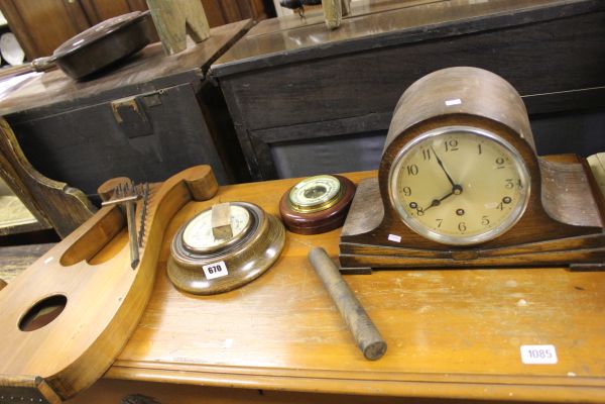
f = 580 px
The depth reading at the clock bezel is 0.65 meters.
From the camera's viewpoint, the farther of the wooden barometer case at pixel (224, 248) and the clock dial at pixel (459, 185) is the wooden barometer case.
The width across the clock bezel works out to 0.16 meters.
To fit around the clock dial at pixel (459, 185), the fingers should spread 0.15 meters.
